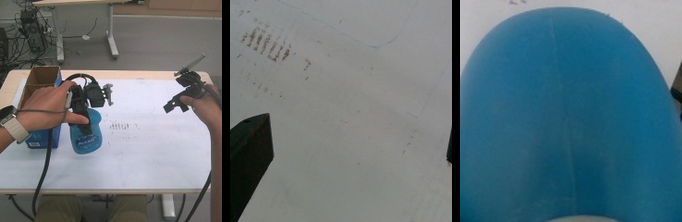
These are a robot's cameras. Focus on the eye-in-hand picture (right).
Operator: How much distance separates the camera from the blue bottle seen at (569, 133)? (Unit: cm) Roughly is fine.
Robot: Roughly 7cm.
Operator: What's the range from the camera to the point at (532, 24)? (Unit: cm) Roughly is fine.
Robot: The depth is 9cm.
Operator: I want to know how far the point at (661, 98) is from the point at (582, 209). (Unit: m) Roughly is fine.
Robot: Estimated: 0.04m.
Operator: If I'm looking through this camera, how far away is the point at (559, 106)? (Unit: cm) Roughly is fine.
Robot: The depth is 7cm.
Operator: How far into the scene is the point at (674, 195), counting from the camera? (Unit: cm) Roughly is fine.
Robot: It's about 7cm away.
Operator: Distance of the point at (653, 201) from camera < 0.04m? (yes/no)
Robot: No
